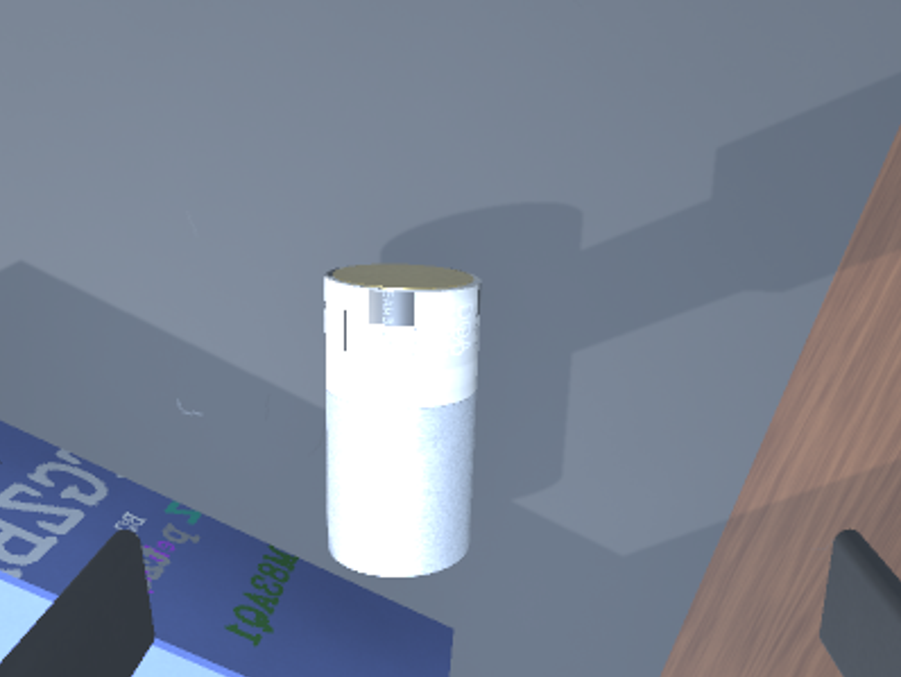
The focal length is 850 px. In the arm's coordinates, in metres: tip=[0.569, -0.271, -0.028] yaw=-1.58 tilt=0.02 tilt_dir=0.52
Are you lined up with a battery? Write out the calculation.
Battery: pixel (399, 415)
Spot straight below the gripper: (493, 431)
Offset right in the image: about -0.015 m
Offset up in the image: about 0.012 m
Image right, in the arm's axes = (cos(yaw), sin(yaw)) = (cos(-1.58), sin(-1.58)) = (-0.009, -1.000)
Image up, in the arm's axes = (-sin(yaw), cos(yaw)) = (1.000, -0.009)
Move = offset right * image right + offset up * image up = -0.015 * (-0.009, -1.000) + 0.012 * (1.000, -0.009) = (0.012, 0.015) m
Target = tip + move = (0.569, -0.271) + (0.012, 0.015) = (0.581, -0.256) m
Distance to move = sqrt(0.012^2 + 0.015^2) = 0.019 m
Lined up (within 0.02 m)? 0.019 < 0.02, so yes
